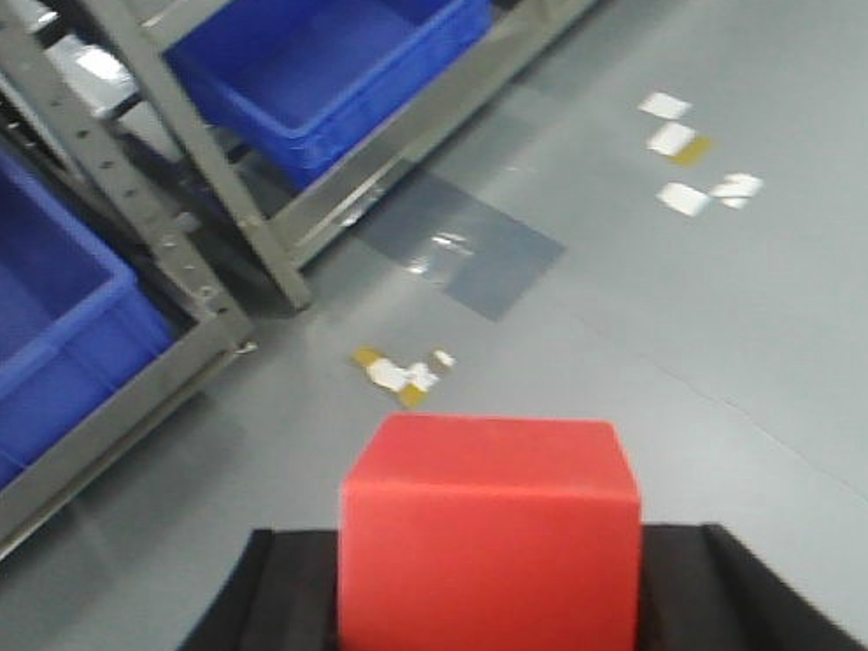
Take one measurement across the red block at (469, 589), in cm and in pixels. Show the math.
Physical size ≈ 3.6 cm
Edge pixels: (341, 584), (637, 597)
Size in the image = √((637 − 341)² + (597 − 584)²) = 296 px
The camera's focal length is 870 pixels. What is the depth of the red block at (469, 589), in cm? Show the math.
Distance = focal length × physical size / size in the image = 870 × 3.6 / 296 = 10.6 cm
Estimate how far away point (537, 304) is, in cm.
143.3
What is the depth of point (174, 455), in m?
1.347
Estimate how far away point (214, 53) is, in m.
1.574
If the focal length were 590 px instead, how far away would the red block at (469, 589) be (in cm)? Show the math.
Distance = focal length × physical size / size in the image = 590 × 3.6 / 296 = 7.2 cm
